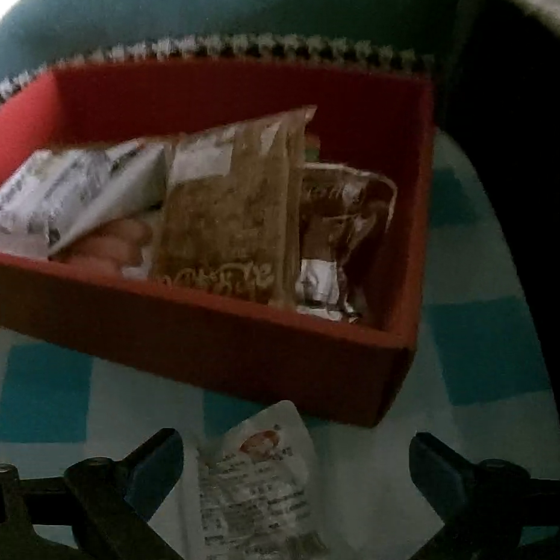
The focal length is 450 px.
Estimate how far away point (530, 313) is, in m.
0.221
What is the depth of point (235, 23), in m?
0.252
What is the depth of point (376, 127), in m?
0.259
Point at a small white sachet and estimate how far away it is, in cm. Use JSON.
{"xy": [258, 495], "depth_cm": 16.4}
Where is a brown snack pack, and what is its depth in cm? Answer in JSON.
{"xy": [234, 211], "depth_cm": 19.8}
